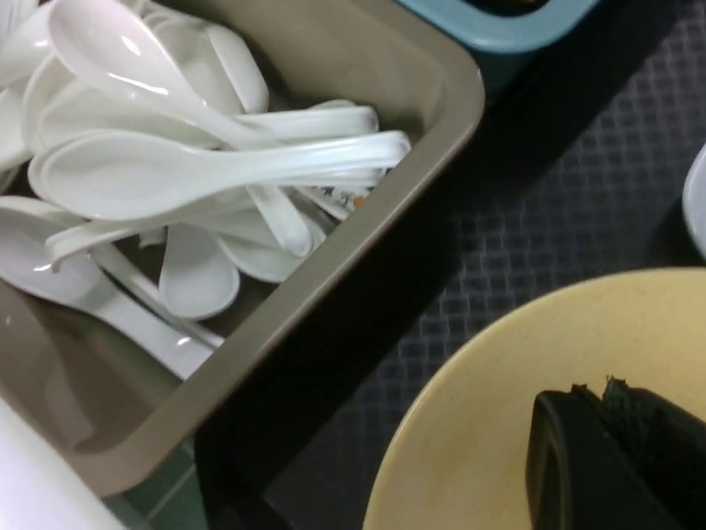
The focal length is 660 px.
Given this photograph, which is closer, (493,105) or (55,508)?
(55,508)

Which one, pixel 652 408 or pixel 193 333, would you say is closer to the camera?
pixel 652 408

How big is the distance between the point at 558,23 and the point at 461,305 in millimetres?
130

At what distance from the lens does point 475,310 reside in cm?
32.0

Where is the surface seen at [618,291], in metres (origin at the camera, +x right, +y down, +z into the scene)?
(0.093, 0.009, 0.236)

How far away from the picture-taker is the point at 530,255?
0.327 m

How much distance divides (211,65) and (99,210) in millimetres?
92

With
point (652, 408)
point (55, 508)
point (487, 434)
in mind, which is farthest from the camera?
point (487, 434)

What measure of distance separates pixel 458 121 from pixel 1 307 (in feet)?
0.759

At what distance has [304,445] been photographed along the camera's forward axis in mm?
305

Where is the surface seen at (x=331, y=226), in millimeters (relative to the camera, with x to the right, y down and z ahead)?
(-10, -18, 304)

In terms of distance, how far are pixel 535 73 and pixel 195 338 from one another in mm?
225

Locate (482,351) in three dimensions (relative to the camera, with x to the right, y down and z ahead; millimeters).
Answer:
(46, 30, 234)

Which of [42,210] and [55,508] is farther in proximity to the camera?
[42,210]

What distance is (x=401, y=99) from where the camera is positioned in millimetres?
296

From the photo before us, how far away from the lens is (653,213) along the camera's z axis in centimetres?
32.8

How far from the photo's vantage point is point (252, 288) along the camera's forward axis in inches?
12.80

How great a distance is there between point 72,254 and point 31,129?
6.9cm

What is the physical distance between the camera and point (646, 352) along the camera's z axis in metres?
0.249

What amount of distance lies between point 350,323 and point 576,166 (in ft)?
0.459

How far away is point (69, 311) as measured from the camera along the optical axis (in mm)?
335

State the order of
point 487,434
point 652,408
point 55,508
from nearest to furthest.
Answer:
point 652,408 < point 55,508 < point 487,434

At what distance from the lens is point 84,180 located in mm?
290
